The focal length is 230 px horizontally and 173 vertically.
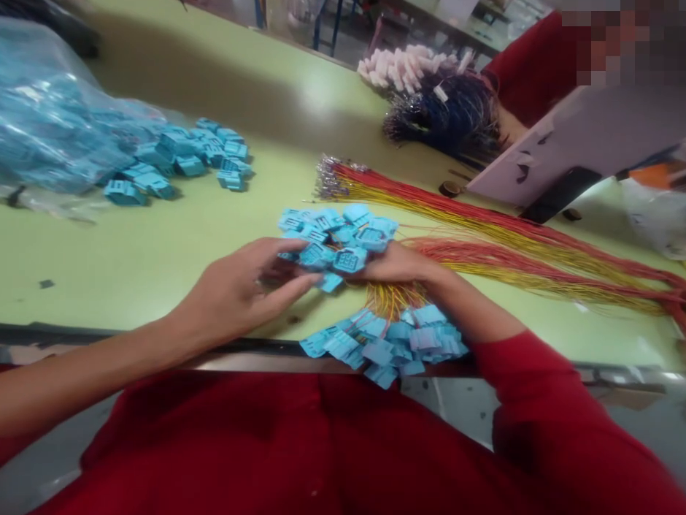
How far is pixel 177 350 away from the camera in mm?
191

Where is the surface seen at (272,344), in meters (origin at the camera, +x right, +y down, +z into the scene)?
(-0.076, 0.129, 0.277)

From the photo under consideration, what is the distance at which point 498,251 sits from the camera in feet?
1.333

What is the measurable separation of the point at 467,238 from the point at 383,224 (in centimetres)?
25.7

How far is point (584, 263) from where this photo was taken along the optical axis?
449 mm

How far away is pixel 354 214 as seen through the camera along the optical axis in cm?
26.1

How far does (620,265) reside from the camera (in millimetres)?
475

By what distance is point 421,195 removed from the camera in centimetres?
42.9

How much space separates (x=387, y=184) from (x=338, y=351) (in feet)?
1.229

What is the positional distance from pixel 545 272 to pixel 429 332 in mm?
382

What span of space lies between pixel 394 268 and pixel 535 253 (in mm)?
402

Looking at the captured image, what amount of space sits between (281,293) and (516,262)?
1.432 feet

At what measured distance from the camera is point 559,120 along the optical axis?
30.4cm

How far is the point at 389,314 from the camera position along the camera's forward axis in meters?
0.284

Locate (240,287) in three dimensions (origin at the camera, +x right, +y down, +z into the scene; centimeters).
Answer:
(-7.5, 3.0, 19.2)

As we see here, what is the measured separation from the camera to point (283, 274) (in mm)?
268

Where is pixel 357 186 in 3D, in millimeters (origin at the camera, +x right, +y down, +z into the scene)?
(28, -162, 404)

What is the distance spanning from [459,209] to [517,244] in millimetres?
163
